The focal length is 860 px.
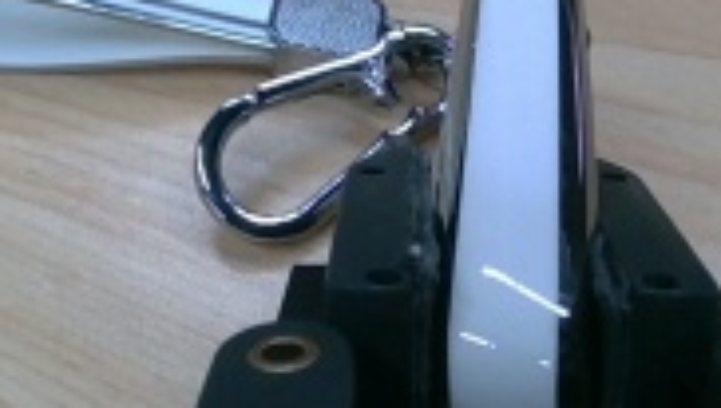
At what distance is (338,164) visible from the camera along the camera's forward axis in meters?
0.135

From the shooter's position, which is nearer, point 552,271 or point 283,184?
point 552,271

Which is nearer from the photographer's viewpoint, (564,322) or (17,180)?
(564,322)

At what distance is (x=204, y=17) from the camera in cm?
13.9

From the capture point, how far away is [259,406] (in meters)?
0.067

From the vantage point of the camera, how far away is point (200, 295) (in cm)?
12.2

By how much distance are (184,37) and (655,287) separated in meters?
0.092

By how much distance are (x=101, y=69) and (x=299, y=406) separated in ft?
0.313

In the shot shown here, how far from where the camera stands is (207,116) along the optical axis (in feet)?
0.459

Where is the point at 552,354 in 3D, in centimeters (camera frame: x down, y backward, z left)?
(1.4, -7.7, -1.8)

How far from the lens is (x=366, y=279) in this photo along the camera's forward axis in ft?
0.262

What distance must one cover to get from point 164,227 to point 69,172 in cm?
1.9

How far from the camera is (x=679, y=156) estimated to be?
133mm

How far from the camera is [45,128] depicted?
0.140 meters

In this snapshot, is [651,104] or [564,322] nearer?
[564,322]

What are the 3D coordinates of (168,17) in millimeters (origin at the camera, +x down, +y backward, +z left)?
(-30, -138, 30)

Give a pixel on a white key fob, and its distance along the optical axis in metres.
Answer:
[513, 314], 0.080 metres

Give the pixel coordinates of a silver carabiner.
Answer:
(299, 136)

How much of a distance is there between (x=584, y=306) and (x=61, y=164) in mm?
88
